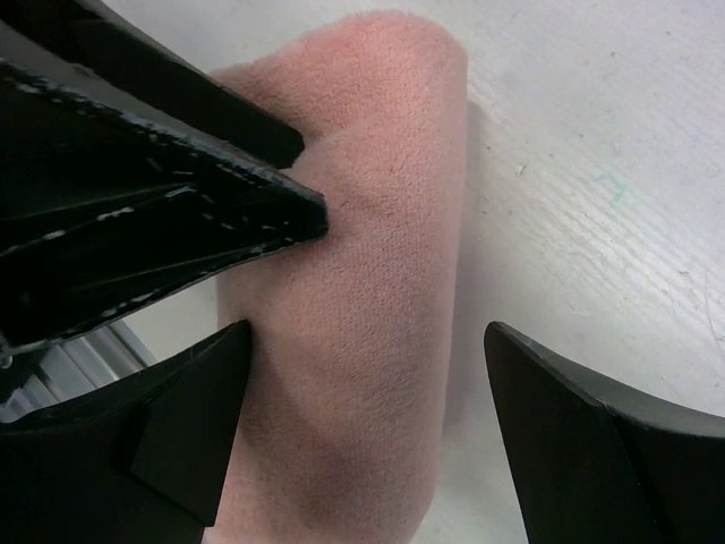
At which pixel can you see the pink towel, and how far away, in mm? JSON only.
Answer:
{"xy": [374, 283], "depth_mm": 131}

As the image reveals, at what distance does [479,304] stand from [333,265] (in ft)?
0.314

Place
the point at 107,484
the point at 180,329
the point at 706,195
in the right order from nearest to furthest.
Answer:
1. the point at 107,484
2. the point at 706,195
3. the point at 180,329

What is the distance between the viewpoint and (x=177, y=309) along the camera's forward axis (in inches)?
9.88

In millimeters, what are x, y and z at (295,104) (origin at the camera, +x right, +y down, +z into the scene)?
(-24, -55, 141)

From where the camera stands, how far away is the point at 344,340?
0.131 meters

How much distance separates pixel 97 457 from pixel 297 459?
78mm

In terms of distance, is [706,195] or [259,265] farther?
[706,195]

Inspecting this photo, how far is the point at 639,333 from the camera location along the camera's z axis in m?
0.185

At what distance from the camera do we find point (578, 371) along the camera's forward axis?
4.09 inches

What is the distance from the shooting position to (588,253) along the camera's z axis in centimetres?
18.8

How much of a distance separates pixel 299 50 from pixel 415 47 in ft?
0.117

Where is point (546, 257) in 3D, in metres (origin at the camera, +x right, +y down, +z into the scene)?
(0.076, -0.009, 0.194)

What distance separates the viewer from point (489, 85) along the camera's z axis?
195 millimetres

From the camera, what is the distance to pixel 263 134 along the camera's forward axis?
147 millimetres

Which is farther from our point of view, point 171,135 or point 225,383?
point 225,383

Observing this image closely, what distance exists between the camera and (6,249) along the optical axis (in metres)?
0.092

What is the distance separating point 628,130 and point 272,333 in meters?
0.162
